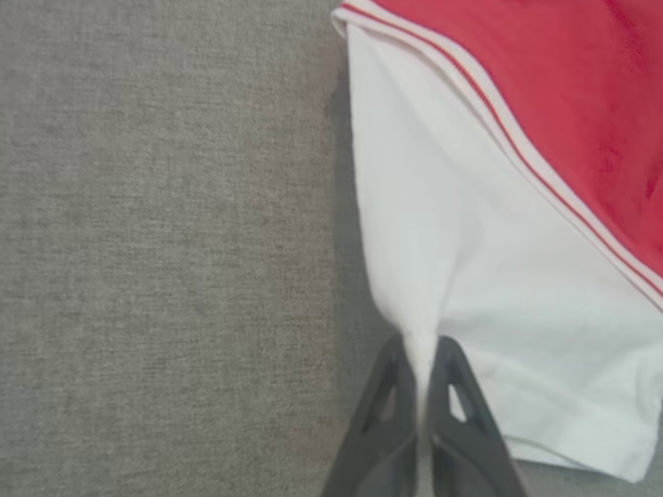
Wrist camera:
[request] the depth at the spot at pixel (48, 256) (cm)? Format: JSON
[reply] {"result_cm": 15.6}
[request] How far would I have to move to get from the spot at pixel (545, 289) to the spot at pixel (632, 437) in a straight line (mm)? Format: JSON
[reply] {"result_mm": 59}
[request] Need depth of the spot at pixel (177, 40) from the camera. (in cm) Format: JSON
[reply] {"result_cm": 19.1}
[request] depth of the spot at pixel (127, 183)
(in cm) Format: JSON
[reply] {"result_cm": 16.7}
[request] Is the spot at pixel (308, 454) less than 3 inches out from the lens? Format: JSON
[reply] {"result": false}
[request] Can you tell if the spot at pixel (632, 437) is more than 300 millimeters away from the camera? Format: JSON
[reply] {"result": false}
